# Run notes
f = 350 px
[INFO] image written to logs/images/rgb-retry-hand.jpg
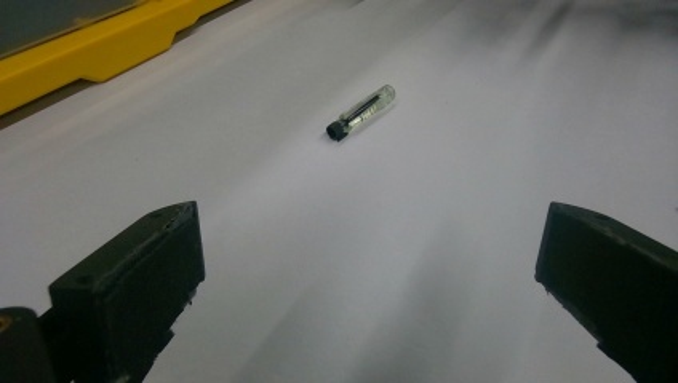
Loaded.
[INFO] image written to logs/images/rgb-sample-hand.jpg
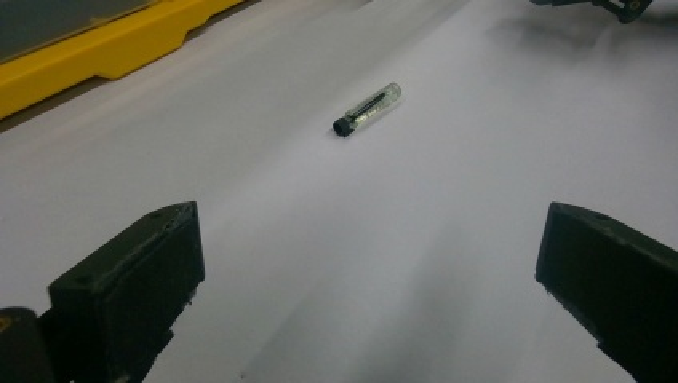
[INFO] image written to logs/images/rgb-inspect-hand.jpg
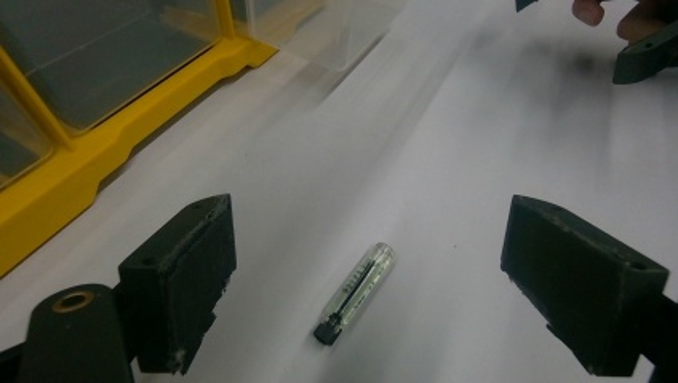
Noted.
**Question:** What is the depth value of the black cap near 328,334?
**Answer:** roughly 5.5 inches

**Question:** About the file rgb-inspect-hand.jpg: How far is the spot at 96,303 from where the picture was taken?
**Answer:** roughly 2.4 inches

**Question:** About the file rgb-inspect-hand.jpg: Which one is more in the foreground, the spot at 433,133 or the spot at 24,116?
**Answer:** the spot at 24,116

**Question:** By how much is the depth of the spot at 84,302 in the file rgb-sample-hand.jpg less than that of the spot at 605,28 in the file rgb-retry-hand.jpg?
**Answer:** 9.5 inches

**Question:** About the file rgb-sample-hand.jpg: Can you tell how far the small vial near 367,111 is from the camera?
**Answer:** roughly 7.8 inches

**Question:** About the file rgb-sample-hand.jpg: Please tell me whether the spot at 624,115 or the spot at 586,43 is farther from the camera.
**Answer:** the spot at 586,43

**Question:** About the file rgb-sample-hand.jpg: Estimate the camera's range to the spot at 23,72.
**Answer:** roughly 6.7 inches

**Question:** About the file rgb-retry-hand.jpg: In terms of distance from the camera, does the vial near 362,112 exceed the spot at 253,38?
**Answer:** nope

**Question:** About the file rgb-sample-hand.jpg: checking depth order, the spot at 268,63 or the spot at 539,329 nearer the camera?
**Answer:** the spot at 539,329

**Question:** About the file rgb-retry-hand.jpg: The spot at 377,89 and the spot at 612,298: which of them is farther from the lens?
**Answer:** the spot at 377,89

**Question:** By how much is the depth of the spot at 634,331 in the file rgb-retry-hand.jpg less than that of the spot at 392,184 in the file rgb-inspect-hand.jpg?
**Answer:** 5.2 inches

